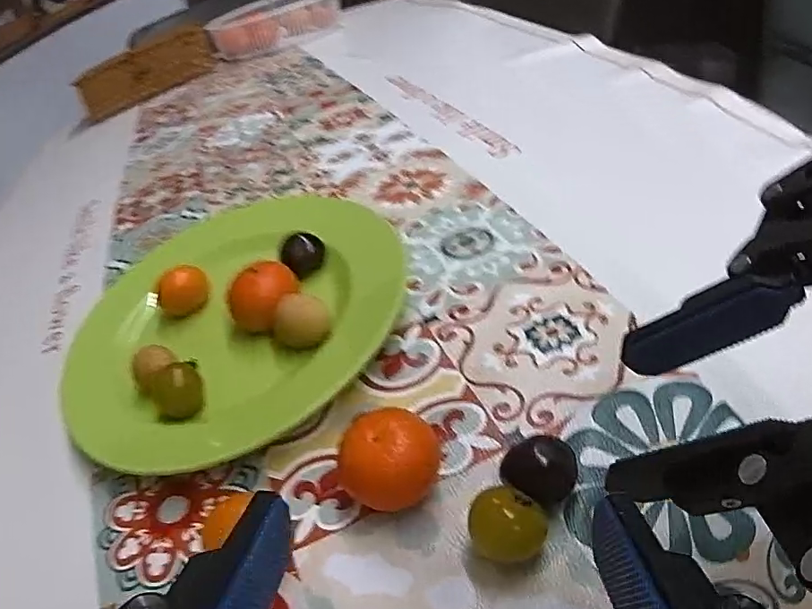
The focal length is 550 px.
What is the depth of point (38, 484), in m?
0.249
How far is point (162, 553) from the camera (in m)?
0.211
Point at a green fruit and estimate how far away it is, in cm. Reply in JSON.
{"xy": [508, 525], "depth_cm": 17.8}
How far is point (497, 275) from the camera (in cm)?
30.1
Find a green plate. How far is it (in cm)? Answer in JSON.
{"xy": [232, 418], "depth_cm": 24.3}
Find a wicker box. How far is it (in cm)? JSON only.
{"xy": [141, 72], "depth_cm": 77.5}
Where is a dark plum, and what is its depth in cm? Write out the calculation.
Pixel: (539, 470)
Endpoints: (511, 447), (574, 488)
Span in the image = √((574 − 511)² + (488 − 447)²) = 75 px
Actual span ≈ 2.8 cm
Distance from the camera = focal length × actual span ÷ span in the image = 550 × 2.8 ÷ 75 = 20.5 cm
